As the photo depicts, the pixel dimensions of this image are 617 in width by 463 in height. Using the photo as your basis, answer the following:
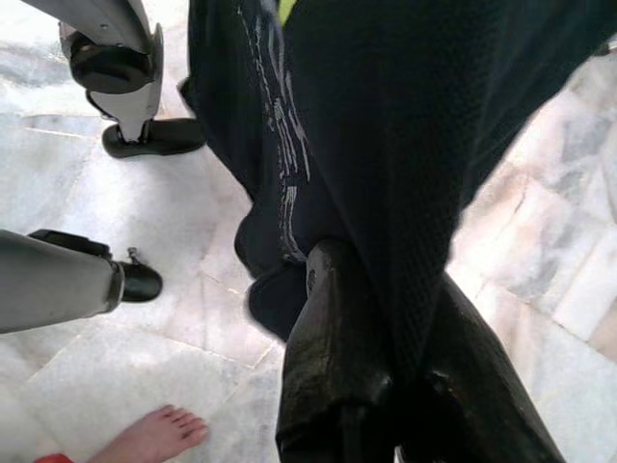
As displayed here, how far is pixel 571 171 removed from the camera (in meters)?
0.922

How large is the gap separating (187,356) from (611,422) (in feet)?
3.082

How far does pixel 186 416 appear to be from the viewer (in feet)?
2.263

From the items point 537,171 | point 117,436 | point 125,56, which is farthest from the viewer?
point 537,171

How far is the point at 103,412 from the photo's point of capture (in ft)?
2.199

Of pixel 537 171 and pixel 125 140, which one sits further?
pixel 537 171

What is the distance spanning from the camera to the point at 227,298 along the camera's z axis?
2.362 feet

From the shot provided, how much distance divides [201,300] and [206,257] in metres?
0.081

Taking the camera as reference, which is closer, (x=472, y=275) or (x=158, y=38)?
(x=158, y=38)

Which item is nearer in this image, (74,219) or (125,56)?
(125,56)

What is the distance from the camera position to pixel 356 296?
2.58 inches

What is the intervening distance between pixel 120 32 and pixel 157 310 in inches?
19.15

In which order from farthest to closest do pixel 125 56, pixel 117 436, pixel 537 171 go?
pixel 537 171
pixel 117 436
pixel 125 56

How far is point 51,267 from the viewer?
30.2cm

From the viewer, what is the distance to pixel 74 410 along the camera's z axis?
0.663m

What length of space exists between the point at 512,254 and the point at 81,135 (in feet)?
3.043

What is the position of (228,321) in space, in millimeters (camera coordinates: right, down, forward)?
(-145, 174, 713)

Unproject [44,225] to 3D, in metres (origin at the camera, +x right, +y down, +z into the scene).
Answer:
(-0.470, -0.004, 0.692)

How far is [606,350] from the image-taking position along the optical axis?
0.883 metres

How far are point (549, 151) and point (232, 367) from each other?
2.836 ft

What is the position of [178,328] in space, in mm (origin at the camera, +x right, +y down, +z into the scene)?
(-234, 185, 707)

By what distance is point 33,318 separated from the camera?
0.294 metres

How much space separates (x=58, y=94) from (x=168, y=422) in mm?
636
